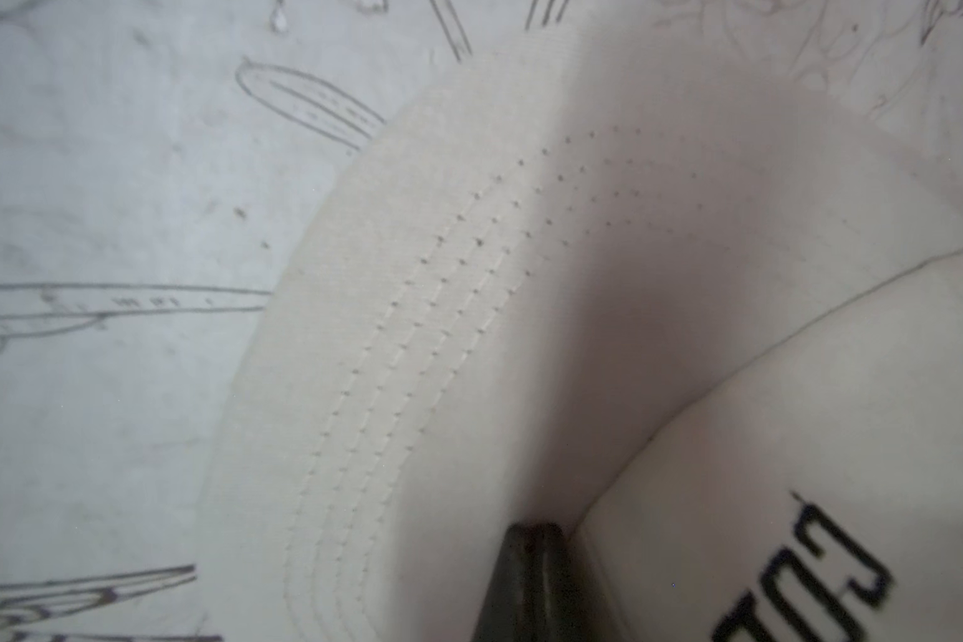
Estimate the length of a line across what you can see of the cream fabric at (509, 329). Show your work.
Physical span ≈ 16.9 cm
Edge pixels: (203, 583), (800, 88)
Span in pixels = sqrt((800 - 203)^2 + (583 - 88)^2) = 776 px
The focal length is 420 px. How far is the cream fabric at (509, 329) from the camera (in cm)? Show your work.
Depth = focal length * physical span / span in pixels = 420 * 16.9 / 776 = 9.1 cm
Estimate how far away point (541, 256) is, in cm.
8.7
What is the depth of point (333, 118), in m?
0.074
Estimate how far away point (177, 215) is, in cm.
7.3
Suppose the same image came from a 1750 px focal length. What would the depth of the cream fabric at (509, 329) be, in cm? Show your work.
Depth = focal length * physical span / span in pixels = 1750 * 16.9 / 776 = 38.1 cm
